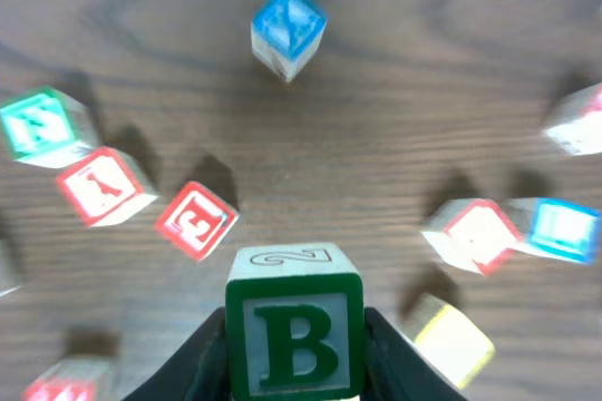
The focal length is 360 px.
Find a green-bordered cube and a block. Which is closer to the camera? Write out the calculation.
Green-bordered cube: pixel (46, 121), depth ≈ 17.8 cm
Block: pixel (293, 287), depth ≈ 7.7 cm
Depths: 7.7 < 17.8
Closer to the camera: block
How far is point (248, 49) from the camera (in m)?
0.22
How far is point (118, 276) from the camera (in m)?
0.21
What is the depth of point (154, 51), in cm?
21.3
